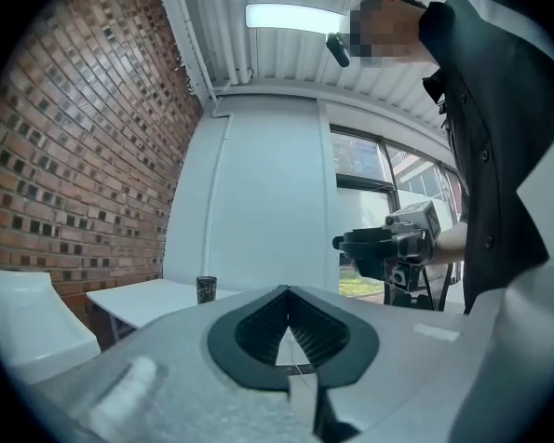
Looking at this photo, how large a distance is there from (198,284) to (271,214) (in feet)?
2.225

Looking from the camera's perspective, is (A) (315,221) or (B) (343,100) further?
(B) (343,100)

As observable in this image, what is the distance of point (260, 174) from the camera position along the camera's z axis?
3.611 feet

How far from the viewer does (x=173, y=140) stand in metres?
0.935

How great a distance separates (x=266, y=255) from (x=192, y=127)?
55.98 inches

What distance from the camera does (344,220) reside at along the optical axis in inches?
53.17

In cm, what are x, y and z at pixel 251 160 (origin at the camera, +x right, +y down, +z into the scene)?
(-21.5, -51.3, 112.5)

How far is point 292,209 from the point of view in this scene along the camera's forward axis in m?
1.047

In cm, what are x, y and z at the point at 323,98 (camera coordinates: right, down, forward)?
(52.4, -143.9, 126.5)

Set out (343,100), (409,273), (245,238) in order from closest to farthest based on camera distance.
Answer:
(409,273)
(245,238)
(343,100)

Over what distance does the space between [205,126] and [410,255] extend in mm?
1757

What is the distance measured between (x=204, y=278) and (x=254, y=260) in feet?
1.622

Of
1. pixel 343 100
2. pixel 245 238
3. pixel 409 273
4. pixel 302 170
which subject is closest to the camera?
pixel 409 273

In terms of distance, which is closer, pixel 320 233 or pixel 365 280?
pixel 320 233

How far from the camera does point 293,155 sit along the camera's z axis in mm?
1140

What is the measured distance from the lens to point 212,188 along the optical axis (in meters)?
1.061

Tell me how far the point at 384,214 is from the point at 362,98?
146.9 cm

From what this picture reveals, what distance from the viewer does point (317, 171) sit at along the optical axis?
3.649ft

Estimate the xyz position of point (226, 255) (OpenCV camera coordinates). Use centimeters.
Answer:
(-36.3, 24.5, 97.8)

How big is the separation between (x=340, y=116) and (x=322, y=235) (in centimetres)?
157.5

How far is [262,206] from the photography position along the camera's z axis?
105.1 centimetres

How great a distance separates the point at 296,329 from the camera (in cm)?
9.0

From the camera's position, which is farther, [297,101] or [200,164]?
[297,101]
